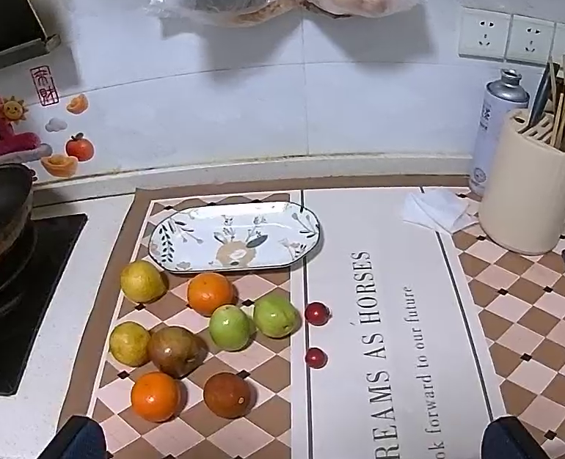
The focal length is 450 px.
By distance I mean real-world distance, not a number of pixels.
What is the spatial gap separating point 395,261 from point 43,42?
661 millimetres

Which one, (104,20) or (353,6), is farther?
(104,20)

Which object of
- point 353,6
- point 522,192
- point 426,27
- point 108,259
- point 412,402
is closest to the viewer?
point 412,402

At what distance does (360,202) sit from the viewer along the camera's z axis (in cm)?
81.7

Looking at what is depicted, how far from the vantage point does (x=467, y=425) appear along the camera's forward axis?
1.574 feet

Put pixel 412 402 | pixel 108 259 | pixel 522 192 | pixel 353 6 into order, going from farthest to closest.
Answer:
pixel 108 259 > pixel 522 192 > pixel 353 6 > pixel 412 402

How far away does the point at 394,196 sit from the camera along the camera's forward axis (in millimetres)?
826

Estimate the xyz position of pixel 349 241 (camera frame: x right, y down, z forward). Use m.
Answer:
(0.110, 0.019, 0.740)

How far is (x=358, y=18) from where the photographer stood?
68.2 centimetres

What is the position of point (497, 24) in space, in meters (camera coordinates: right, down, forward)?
(0.361, -0.365, 0.662)

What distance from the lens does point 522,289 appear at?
24.98 inches

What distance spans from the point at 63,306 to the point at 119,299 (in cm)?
10.4

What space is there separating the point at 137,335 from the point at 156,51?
1.547ft

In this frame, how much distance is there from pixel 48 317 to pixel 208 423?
341 mm

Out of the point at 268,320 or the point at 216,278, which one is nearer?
the point at 268,320

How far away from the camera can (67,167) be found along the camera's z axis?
870 millimetres

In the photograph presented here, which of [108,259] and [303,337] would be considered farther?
[108,259]

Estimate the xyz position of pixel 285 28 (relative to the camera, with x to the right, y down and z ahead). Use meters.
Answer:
(0.003, -0.333, 0.697)

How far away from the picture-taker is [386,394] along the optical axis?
20.61 inches

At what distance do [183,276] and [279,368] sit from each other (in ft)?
0.764

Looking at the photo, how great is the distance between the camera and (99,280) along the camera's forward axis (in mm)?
716

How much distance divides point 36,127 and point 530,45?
0.941 metres

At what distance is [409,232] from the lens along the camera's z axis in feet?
2.451
